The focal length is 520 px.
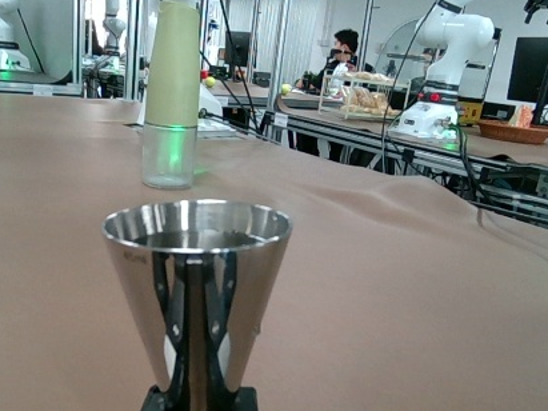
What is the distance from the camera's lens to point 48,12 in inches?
104.05

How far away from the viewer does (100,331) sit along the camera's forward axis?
320mm

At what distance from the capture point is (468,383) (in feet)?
1.051

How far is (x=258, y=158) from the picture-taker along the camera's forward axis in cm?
98.1

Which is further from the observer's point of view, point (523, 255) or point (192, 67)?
point (192, 67)

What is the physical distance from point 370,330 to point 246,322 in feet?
0.882

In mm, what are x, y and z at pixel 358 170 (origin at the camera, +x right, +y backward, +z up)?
(153, -973, 65)

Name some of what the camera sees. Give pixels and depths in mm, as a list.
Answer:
- silver jigger [195,278]: 109 mm

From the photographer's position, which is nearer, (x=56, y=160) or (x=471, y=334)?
(x=471, y=334)

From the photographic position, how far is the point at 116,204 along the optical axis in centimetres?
58.5

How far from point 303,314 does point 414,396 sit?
4.17 inches

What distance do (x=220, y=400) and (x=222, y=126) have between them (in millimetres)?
1099

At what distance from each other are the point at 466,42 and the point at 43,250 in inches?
63.53

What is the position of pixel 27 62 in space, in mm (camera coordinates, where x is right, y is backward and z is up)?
(-1347, -2736, 783)

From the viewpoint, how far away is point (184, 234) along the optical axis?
0.462 feet

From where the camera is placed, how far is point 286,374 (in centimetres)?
30.3

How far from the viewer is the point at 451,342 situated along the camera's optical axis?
0.369 metres

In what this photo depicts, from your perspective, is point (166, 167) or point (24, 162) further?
point (24, 162)
